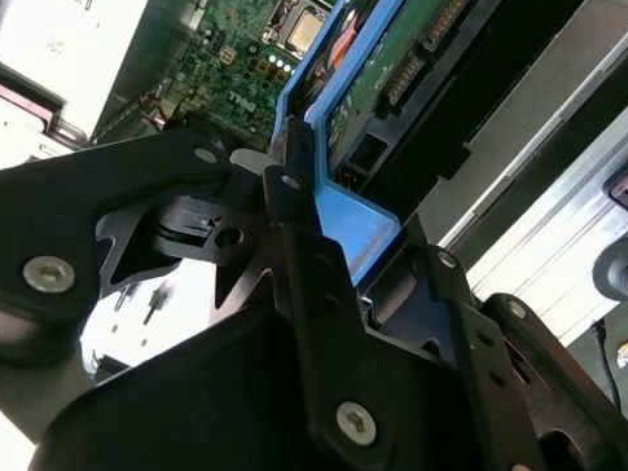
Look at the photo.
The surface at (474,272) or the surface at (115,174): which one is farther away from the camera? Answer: the surface at (474,272)
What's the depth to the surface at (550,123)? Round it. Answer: 12 inches
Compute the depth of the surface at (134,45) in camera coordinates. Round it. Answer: 12 inches
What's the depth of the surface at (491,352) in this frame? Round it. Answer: 4 inches
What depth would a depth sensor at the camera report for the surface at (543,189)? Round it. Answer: 12 inches
